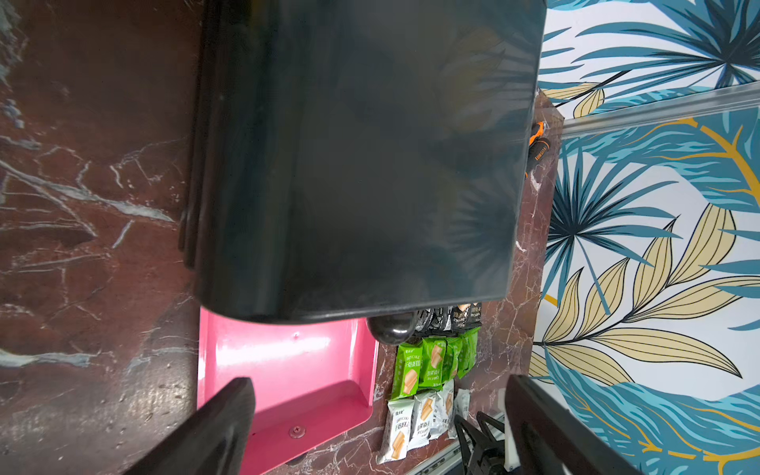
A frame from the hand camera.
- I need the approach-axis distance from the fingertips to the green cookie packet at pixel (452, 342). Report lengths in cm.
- 25.6 centimeters.
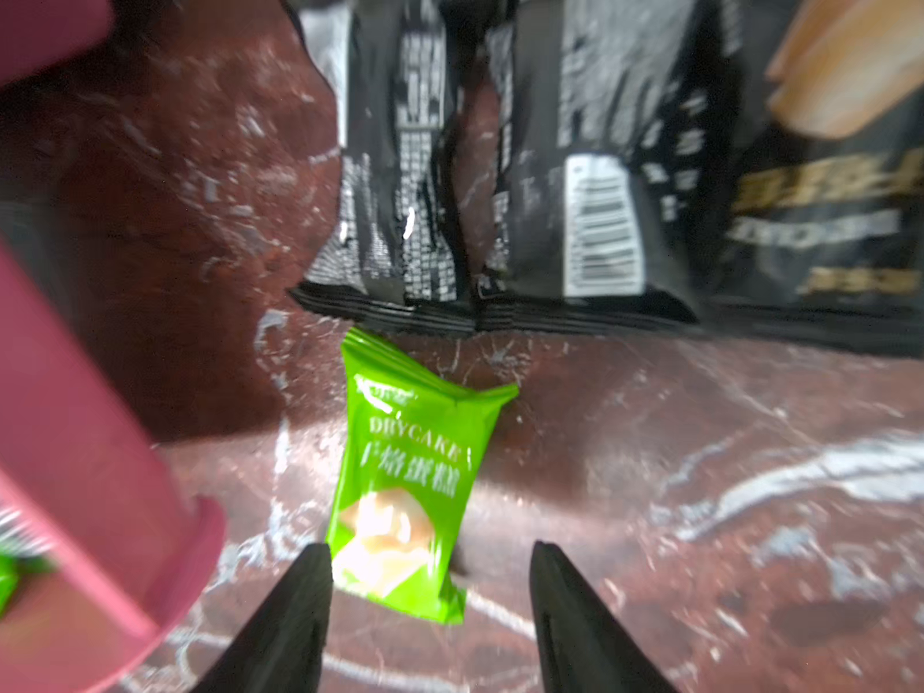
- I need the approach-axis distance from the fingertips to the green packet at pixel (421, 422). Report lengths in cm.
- 2.4 centimeters.
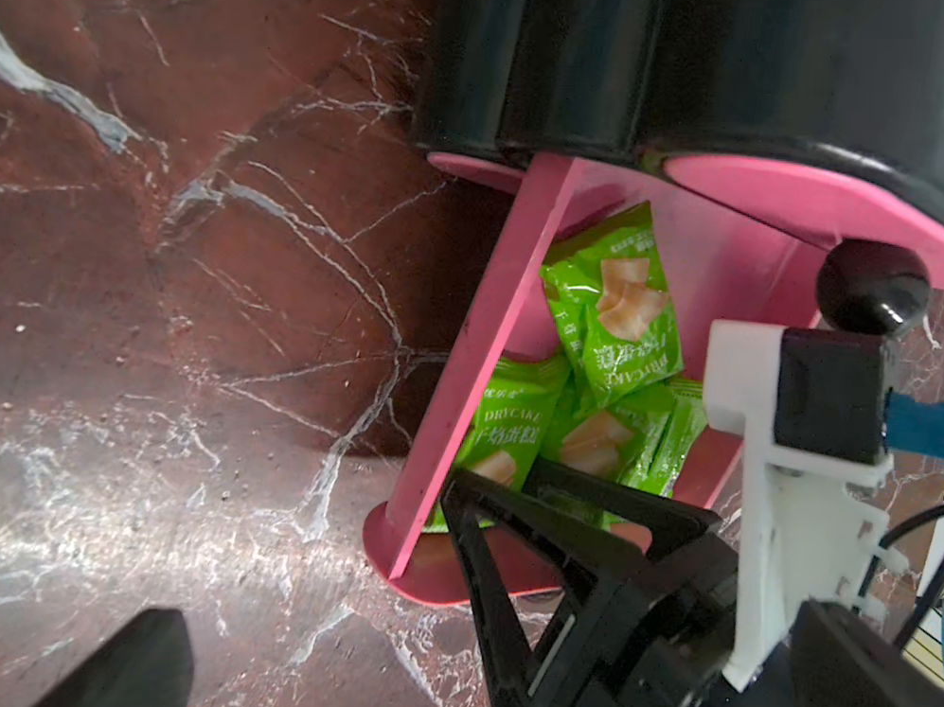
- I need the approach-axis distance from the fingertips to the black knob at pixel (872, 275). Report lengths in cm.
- 10.4 centimeters.
